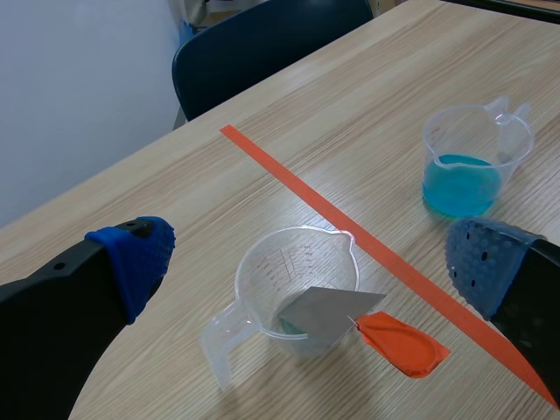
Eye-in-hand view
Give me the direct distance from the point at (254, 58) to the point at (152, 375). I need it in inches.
21.3 in
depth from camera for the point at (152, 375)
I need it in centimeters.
31.3 cm
